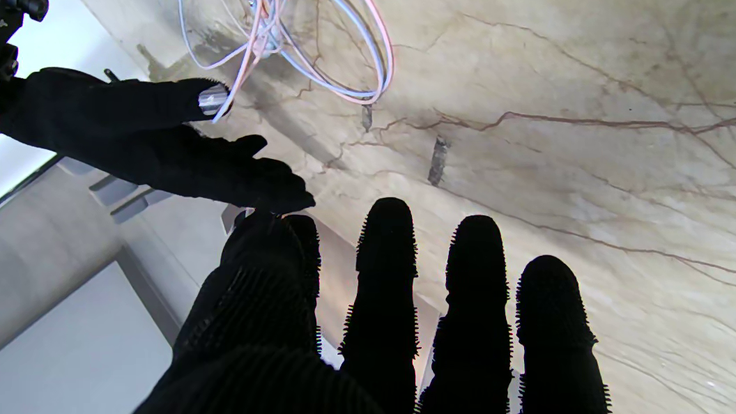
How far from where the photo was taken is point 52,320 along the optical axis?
0.683m

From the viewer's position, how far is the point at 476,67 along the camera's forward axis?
0.477 ft

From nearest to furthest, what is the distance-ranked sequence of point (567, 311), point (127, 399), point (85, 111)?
1. point (567, 311)
2. point (85, 111)
3. point (127, 399)

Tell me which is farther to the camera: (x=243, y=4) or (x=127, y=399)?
(x=127, y=399)

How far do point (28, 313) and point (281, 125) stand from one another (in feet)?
2.293

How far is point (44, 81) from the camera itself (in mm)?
209

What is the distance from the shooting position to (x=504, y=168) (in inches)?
7.00

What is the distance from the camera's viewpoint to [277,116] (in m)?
0.371

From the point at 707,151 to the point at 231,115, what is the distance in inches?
19.71

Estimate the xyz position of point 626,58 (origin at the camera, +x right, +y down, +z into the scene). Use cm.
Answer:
(7.0, -4.0, 10.4)

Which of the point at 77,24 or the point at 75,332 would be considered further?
the point at 77,24

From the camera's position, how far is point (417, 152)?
0.228 metres

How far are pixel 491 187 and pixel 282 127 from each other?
25.2cm

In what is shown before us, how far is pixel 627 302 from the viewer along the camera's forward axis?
18.5cm

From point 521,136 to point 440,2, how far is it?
0.059 meters

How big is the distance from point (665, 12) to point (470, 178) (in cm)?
12.0

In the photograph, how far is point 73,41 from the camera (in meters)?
1.289

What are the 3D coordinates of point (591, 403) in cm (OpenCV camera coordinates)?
(5.4, 4.8, 9.0)

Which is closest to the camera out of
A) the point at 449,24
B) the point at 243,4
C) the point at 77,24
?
the point at 449,24

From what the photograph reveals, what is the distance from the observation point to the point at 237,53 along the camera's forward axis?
1.042ft

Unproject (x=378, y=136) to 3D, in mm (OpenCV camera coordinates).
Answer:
(7, -45, 246)

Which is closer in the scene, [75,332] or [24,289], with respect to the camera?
[75,332]

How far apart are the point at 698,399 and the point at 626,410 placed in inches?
3.95
